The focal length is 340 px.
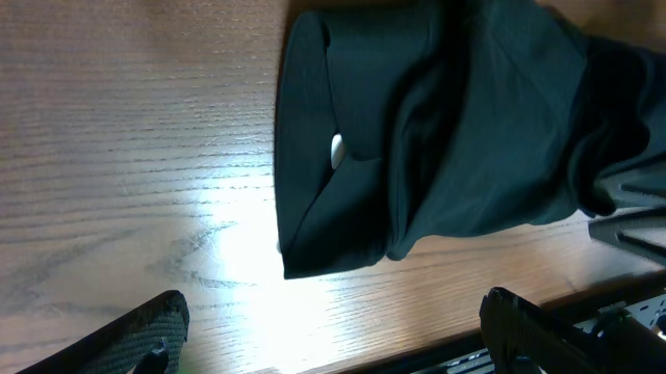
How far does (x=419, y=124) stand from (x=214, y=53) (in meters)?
0.14

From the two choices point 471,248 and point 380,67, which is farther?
point 471,248

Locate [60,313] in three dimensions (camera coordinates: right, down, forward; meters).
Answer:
(-0.181, 0.083, 0.221)

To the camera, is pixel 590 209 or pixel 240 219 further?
pixel 590 209

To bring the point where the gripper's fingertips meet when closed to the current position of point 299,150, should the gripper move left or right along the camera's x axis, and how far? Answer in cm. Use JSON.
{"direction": "left", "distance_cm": 2.3}

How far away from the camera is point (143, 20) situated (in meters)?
0.17

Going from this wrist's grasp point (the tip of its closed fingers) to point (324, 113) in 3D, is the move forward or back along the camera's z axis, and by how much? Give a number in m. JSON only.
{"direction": "forward", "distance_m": 0.124}

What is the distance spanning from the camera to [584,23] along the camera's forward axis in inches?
9.94

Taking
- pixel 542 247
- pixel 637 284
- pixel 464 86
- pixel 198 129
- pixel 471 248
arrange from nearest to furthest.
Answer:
pixel 198 129 → pixel 464 86 → pixel 471 248 → pixel 542 247 → pixel 637 284

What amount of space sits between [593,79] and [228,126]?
0.28 meters

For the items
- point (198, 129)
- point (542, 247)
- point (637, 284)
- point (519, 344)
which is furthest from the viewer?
point (637, 284)

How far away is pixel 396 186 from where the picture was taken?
243mm

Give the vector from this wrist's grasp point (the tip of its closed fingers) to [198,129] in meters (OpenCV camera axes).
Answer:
(-0.080, -0.068, 0.105)

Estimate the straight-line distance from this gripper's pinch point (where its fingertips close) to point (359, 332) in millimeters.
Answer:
251

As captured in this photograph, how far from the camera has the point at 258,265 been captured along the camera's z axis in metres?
0.25

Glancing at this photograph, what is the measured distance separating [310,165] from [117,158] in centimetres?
11.5

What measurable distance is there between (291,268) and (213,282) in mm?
58

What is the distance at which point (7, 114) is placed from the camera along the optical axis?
16.9cm

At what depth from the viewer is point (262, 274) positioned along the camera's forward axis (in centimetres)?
25.9

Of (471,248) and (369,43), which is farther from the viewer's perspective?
(471,248)

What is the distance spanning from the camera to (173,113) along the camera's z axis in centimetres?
19.2

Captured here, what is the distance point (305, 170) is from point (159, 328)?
160mm

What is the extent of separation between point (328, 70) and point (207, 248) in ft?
0.48

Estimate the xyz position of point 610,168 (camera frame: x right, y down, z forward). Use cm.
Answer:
(20.0, -1.4, 24.3)

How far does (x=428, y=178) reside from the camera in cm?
24.0

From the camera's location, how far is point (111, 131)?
0.612 feet

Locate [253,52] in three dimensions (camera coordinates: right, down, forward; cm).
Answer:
(-4.6, -7.7, 19.2)
